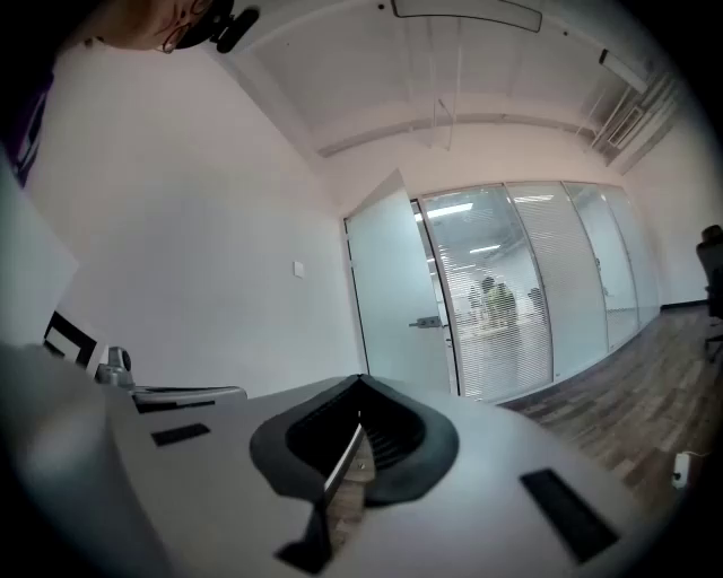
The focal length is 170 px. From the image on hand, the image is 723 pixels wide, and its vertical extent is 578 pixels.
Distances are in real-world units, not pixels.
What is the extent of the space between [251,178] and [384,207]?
1104 mm

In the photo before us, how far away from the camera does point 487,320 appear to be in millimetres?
1446

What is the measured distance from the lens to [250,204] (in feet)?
2.209

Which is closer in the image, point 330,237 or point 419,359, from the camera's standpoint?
point 419,359

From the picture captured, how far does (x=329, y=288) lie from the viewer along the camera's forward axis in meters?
1.368

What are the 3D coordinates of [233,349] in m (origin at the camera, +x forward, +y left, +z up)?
(0.503, 0.450, -0.206)

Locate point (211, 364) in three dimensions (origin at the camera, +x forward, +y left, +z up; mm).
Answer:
(413, 471, -231)

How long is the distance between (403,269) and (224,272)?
1156 millimetres

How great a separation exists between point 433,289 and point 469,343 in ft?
2.829

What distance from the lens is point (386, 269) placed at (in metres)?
1.466

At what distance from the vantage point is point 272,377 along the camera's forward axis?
639mm

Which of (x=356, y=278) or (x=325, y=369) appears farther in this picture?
(x=356, y=278)

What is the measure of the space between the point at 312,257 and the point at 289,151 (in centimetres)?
88.9

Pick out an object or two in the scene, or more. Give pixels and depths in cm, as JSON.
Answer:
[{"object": "handle", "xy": [425, 323], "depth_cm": 116.0}]

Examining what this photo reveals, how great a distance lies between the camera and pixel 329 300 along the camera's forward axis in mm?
1326

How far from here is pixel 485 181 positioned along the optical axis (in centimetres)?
157.3

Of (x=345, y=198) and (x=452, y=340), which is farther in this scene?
(x=345, y=198)

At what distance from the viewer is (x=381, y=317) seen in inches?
60.71
